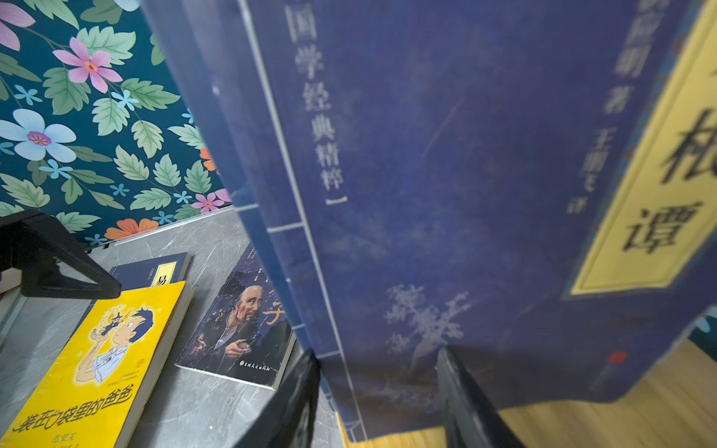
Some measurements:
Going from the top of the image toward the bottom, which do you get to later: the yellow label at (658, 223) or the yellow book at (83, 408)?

the yellow book

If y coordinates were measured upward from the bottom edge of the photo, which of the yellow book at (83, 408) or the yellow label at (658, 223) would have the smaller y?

the yellow book

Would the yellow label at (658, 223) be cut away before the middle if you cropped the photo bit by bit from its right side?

yes

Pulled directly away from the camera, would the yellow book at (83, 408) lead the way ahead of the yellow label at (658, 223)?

yes

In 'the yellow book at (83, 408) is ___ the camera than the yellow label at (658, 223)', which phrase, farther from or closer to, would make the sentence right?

farther from

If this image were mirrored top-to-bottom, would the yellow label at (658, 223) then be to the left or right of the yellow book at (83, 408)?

right

